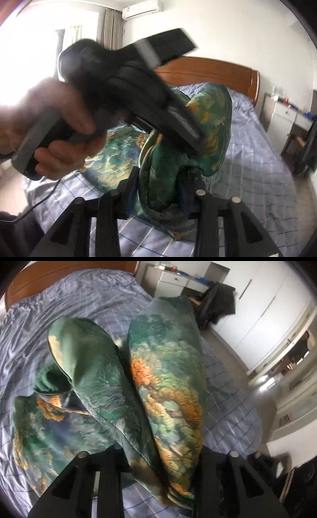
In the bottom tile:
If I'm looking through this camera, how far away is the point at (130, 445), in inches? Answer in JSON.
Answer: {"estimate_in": 2.8}
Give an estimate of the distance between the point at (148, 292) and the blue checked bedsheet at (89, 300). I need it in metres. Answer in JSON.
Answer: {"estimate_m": 1.073}
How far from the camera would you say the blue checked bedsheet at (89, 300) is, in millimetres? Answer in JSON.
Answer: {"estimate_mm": 564}
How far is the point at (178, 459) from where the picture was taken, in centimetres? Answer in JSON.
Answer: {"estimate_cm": 6.7}
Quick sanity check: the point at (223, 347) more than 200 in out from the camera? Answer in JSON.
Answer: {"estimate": false}
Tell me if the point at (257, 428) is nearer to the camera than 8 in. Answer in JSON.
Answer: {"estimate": false}
